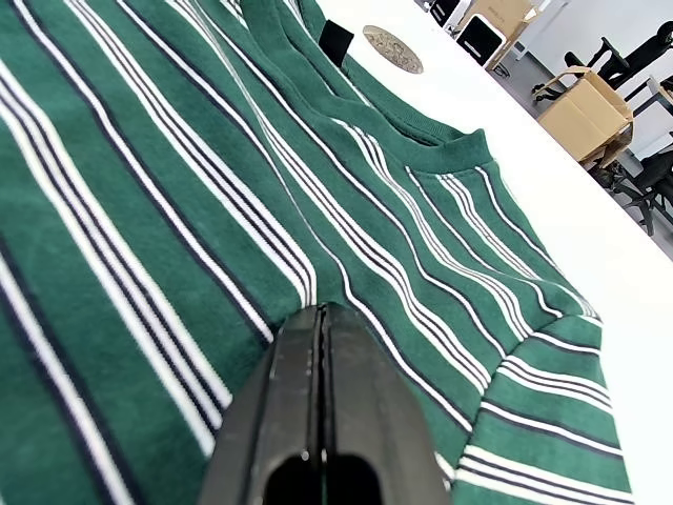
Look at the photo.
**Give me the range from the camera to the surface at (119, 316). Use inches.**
About 3.2 in.

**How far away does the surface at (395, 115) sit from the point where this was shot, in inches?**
About 8.1 in.

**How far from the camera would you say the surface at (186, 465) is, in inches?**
About 2.9 in.

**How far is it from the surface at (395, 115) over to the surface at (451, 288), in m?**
About 0.126 m.

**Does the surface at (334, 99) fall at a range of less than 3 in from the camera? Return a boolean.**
False

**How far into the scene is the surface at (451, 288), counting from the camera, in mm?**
About 144 mm.

